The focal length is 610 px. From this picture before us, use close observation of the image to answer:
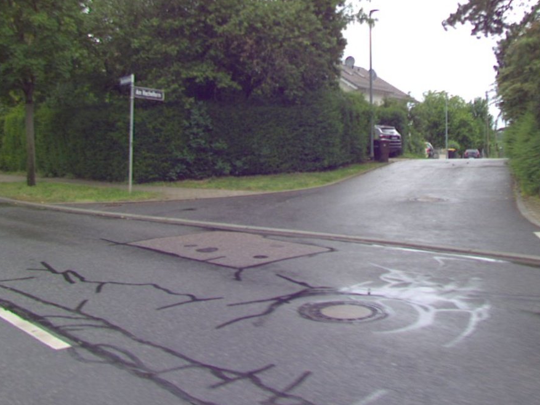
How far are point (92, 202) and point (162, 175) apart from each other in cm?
374

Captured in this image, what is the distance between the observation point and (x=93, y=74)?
2139cm

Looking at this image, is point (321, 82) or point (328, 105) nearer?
point (328, 105)

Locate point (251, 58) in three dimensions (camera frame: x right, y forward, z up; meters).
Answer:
(-0.63, 20.65, 4.77)

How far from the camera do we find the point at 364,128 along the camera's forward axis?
926 inches

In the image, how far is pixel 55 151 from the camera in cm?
2220

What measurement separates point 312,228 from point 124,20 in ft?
35.5

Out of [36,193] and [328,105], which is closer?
[36,193]

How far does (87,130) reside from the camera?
20.2 meters

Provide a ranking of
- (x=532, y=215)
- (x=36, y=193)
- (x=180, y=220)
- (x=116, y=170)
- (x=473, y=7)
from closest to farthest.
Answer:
(x=532, y=215), (x=180, y=220), (x=36, y=193), (x=116, y=170), (x=473, y=7)

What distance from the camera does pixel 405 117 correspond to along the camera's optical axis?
3258 cm

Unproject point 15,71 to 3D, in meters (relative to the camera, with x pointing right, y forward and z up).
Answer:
(-6.73, 16.36, 3.39)

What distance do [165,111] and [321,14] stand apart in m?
6.96

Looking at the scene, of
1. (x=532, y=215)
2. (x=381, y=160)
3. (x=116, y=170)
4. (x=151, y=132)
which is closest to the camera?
(x=532, y=215)

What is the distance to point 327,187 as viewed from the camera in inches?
656

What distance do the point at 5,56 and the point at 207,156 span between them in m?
6.07

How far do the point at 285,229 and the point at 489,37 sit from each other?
19.3 m

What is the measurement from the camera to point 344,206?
12543 millimetres

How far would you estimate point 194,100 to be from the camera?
1954 cm

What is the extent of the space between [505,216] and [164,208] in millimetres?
6945

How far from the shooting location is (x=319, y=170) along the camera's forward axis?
20.3 m

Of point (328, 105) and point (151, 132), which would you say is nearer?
point (151, 132)

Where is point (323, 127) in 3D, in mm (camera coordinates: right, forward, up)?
(1764, 20034, 2397)
